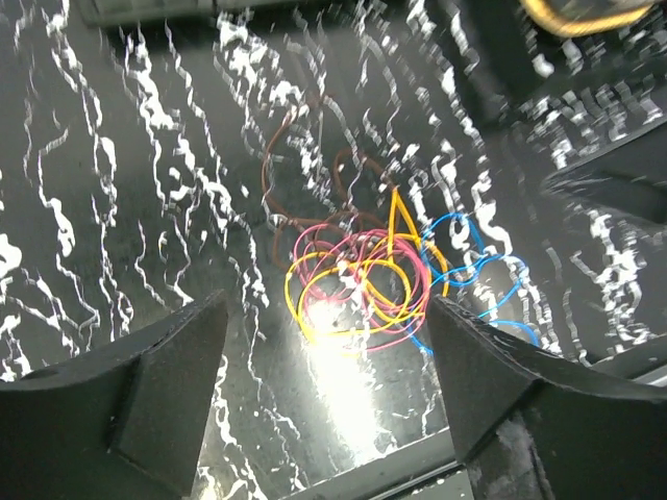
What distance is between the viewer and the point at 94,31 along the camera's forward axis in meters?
0.400

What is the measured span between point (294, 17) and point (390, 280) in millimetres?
305

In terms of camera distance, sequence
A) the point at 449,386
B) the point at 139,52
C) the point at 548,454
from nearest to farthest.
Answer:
the point at 548,454 → the point at 449,386 → the point at 139,52

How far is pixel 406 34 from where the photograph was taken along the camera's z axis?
0.463 m

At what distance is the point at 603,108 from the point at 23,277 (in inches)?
25.99

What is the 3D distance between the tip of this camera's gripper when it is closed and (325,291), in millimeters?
257

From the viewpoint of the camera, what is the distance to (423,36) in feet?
1.531

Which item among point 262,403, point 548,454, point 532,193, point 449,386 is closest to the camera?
point 548,454

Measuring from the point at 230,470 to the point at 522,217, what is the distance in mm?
399

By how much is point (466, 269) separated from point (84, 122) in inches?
16.16

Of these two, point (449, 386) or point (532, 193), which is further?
point (532, 193)

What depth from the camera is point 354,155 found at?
0.431 meters

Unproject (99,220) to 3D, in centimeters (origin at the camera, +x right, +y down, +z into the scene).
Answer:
(-22.0, -3.1, 37.7)

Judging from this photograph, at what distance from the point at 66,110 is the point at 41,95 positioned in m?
0.027

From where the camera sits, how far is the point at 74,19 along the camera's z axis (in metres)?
0.398

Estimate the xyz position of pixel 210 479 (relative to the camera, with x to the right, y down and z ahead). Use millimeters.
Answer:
(-113, 204, 364)

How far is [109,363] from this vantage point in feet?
0.266

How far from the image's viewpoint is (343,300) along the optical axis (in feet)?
1.336

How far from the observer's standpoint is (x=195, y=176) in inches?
15.68

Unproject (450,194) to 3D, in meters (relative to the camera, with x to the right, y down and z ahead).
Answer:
(0.127, -0.065, 0.445)

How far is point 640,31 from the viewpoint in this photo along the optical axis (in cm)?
52.4

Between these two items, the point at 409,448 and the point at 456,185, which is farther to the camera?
the point at 456,185

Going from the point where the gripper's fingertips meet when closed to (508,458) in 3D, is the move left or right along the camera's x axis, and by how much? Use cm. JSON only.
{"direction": "right", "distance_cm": 3.7}

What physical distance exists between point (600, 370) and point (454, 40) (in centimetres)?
41.4

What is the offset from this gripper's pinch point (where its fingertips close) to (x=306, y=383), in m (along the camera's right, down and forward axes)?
(-0.025, 0.106, 0.241)

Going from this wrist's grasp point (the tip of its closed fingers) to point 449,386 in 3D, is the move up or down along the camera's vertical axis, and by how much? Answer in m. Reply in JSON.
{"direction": "down", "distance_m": 0.021}

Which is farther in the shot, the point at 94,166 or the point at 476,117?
the point at 476,117
